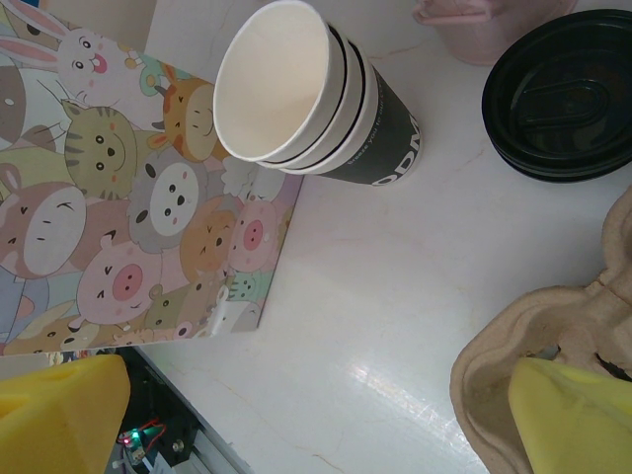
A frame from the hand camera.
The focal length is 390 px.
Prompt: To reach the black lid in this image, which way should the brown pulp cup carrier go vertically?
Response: up

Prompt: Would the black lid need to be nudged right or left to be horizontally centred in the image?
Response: left

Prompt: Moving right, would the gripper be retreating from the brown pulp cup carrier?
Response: no

